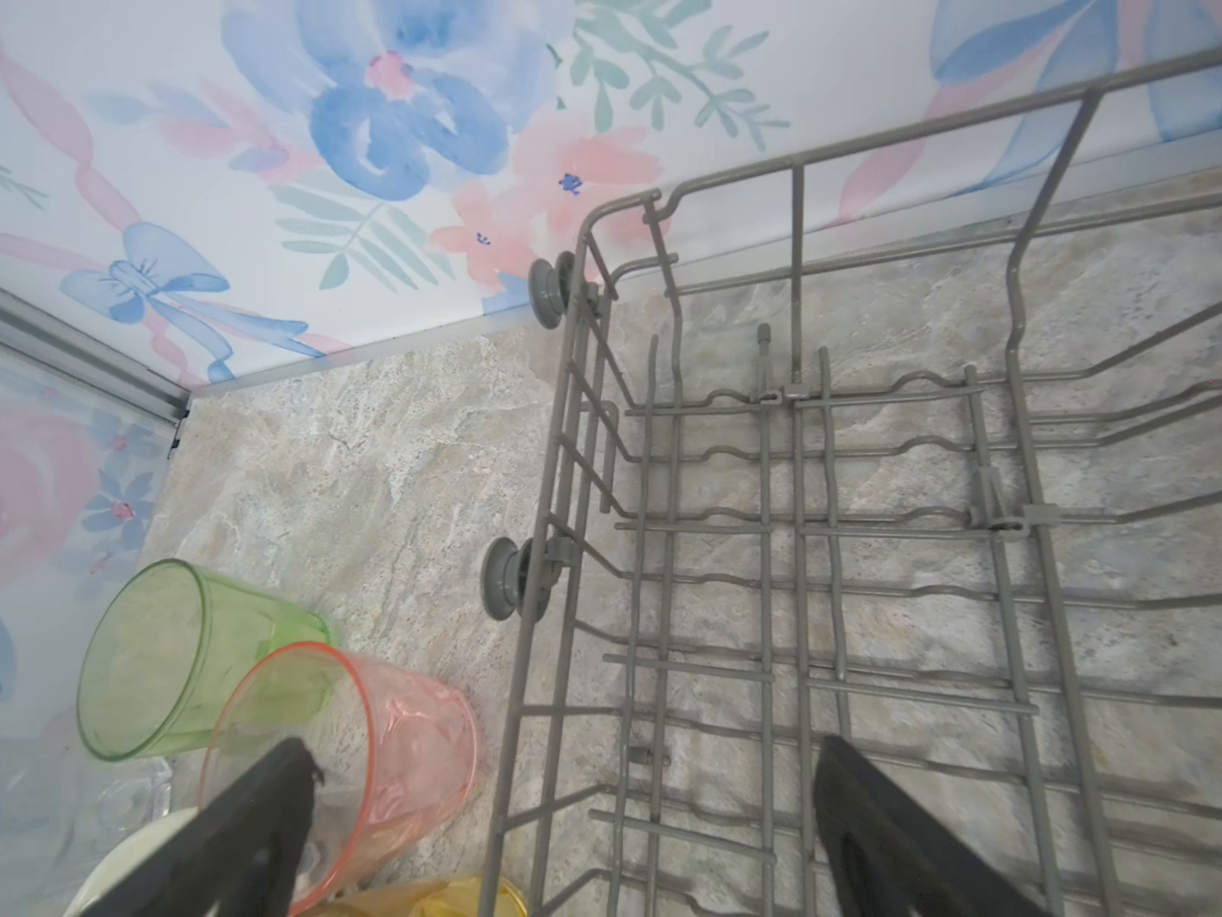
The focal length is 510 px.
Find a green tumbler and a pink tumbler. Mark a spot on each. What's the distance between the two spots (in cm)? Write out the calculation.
Green tumbler: pixel (185, 632), depth ≈ 23.3 cm
Pink tumbler: pixel (383, 724), depth ≈ 18.4 cm
Offset in the image plane ≈ 10.8 cm
Depth offset = 23.3 − 18.4 = 4.9 cm
Straight-line distance = √(offset in the image plane² + depth offset²) = √(10.8² + 4.9²) = 11.9 cm
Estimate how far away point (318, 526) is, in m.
0.350
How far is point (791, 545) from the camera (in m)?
0.231
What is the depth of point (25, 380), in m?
0.422
